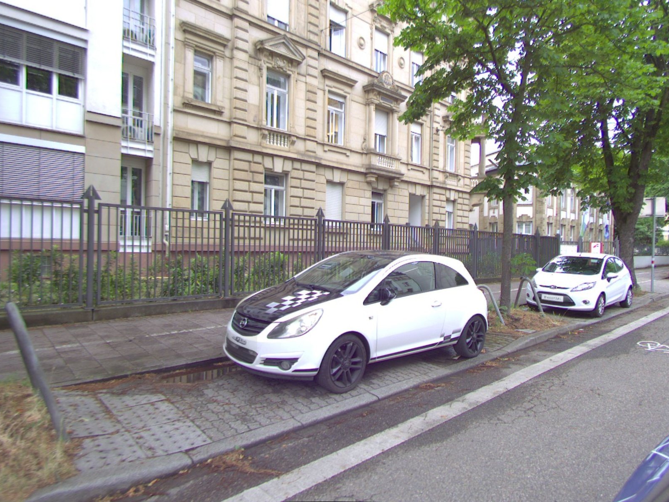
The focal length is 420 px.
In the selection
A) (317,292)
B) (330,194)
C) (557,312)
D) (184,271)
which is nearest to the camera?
(317,292)

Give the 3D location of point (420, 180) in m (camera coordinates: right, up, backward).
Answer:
(4.66, 3.69, -22.52)

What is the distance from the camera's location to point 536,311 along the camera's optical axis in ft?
30.3

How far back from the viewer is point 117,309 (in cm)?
719

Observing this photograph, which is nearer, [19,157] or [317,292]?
[317,292]

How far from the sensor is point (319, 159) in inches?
689

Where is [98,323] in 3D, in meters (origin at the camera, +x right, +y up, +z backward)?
(-3.82, -1.13, -6.69)

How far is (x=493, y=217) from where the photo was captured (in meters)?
36.8

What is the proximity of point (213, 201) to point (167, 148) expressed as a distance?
226 centimetres

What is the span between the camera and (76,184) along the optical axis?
11.9m

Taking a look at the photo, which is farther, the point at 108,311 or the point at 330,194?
the point at 330,194

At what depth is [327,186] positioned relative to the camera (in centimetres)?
1861

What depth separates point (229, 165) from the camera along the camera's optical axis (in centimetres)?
1509

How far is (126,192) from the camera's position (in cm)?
1348

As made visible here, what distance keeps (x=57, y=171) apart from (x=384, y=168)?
43.5ft

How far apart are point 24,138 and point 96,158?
5.74 feet

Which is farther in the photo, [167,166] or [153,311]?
[167,166]

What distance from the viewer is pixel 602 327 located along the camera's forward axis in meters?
8.49

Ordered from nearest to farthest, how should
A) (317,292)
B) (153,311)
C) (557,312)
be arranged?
1. (317,292)
2. (153,311)
3. (557,312)

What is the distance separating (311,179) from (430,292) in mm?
12846

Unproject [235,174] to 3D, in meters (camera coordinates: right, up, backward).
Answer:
(-3.62, 2.69, -15.05)

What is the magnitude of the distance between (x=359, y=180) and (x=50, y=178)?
1226 cm

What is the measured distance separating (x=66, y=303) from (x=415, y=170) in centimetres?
1867
